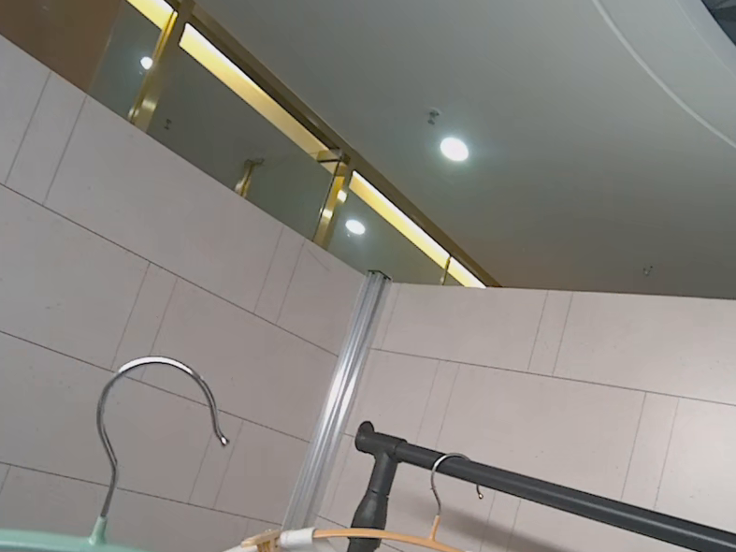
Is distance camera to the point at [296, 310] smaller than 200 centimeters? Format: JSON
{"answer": true}

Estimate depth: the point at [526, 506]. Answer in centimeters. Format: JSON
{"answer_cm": 69.4}

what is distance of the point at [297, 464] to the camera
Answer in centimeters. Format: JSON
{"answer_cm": 94.6}

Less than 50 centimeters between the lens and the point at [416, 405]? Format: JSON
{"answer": false}

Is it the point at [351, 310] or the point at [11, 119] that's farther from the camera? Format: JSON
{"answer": "point at [351, 310]"}

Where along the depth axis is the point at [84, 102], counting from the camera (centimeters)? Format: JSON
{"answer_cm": 78.1}

